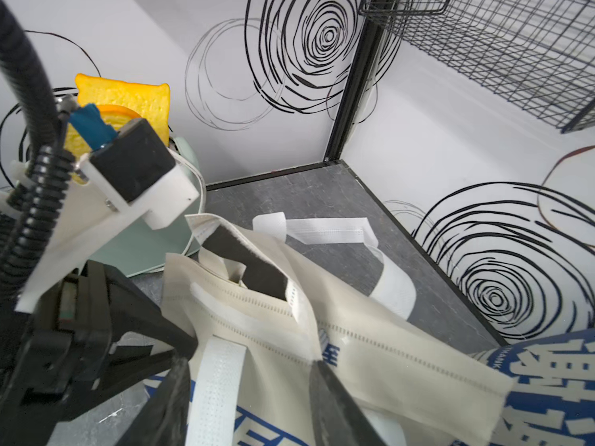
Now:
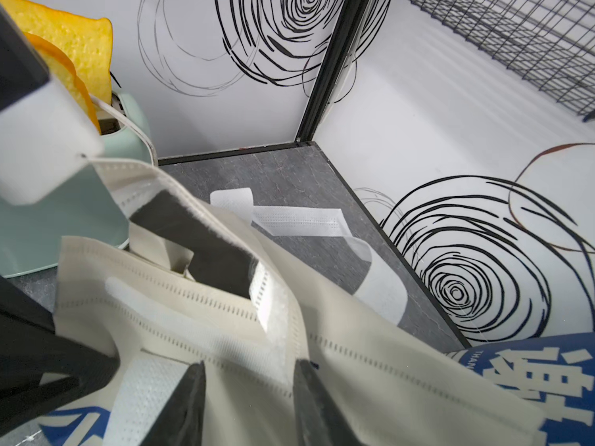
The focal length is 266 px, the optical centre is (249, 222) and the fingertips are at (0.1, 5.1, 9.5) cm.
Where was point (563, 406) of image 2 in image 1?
[583, 389]
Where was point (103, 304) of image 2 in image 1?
[188, 300]
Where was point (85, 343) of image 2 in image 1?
[179, 326]
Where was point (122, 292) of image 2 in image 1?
[200, 293]
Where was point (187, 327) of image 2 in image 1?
[243, 320]
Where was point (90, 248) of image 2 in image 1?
[181, 261]
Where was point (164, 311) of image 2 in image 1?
[227, 308]
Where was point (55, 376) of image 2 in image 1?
[159, 349]
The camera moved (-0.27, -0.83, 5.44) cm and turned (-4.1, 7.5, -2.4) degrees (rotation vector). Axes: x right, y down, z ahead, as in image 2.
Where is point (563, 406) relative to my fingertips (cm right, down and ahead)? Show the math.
Match in image 1: (583, 389)
Lens distortion: small
Without the rotation = (583, 389) rotated by (4.1, -7.5, 2.4) degrees = (490, 355)
Parallax in x = 490 - 563 = -73 px
Pixels from centre = 490 - 249 = 241 px
Depth = (focal length * move right - pixels from centre * move ahead) / parallax = (266 * (-0.27) - 241 * 5.44) / (-73) = (-71.82 - 1311.04) / (-73) = -1382.86 / (-73) = 18.9 cm
Right of the camera ≈ 22.4 cm
Down from the camera ≈ 12.2 cm
From the fingertips = (right, down, depth) - fingertips = (22.4, 12.2, 18.9) - (0.1, 5.1, 9.5) = (22.3, 7.1, 9.4) cm
Would closing now pinch that exact spot? no
